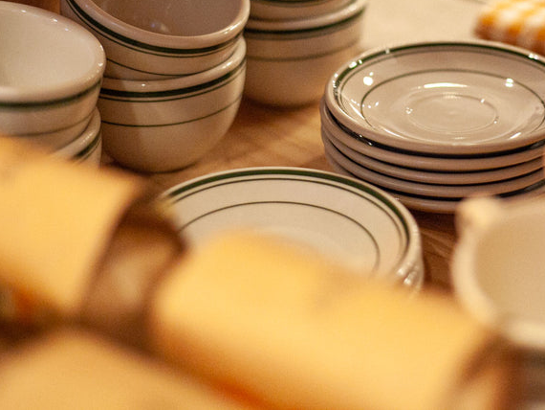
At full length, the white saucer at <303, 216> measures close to 14 cm.
